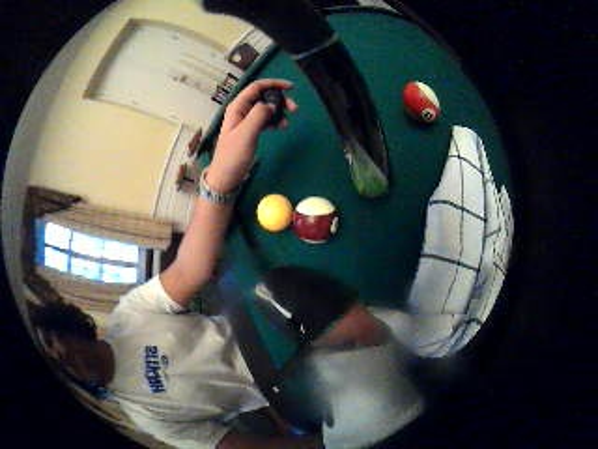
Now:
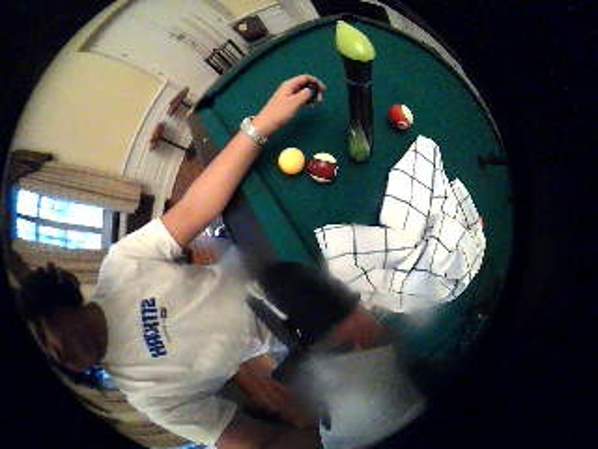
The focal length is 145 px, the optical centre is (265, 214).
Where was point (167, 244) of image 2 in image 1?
[166, 301]
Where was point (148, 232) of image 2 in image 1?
[149, 289]
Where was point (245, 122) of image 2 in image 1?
[201, 180]
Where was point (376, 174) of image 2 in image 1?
[406, 212]
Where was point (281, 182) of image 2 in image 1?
[268, 240]
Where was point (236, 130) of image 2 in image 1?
hidden
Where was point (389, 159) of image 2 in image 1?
[424, 182]
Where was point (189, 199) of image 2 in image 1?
[177, 262]
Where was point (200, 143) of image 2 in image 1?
hidden
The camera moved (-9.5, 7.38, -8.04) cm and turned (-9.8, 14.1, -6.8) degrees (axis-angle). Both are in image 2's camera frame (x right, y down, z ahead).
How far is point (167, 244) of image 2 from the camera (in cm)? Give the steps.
In image 1: (166, 301)
Lens distortion: too large to triangulate
Depth ≈ 31.4 cm
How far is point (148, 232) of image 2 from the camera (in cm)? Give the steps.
In image 1: (149, 289)
Lens distortion: too large to triangulate
Depth ≈ 30.0 cm
